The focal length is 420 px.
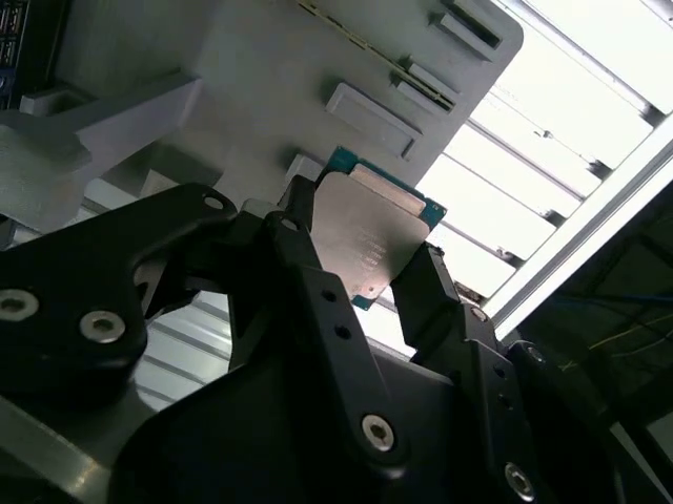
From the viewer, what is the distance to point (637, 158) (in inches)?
10.05

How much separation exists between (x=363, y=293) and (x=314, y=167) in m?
0.12

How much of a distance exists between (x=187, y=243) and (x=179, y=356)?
0.29m

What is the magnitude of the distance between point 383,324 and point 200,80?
0.703ft

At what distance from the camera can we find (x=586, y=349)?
1.36 meters

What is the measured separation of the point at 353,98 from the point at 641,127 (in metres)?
0.18

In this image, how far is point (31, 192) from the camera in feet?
0.40

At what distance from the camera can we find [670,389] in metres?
1.34

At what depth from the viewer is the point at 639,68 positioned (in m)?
0.23

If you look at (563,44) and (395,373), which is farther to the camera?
(563,44)

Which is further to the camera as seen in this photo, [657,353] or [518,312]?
[657,353]

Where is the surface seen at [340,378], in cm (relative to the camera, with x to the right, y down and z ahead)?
(0.1, 2.1, 6.6)

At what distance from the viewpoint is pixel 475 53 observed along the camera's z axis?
22.3 centimetres

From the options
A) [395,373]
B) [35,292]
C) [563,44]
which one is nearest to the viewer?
[35,292]

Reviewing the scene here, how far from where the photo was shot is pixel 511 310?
1.040ft

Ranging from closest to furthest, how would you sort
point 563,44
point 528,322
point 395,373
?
point 395,373 → point 563,44 → point 528,322

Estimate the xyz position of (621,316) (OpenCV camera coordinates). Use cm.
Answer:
(89.5, 20.8, 128.4)

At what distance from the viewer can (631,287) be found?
1.21 metres

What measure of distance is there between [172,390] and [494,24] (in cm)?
36.7

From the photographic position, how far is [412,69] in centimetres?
20.8

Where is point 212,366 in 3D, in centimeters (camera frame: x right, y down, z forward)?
(-10.5, 10.1, 35.6)

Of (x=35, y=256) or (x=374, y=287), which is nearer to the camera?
(x=35, y=256)

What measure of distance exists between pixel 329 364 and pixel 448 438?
2.8 cm
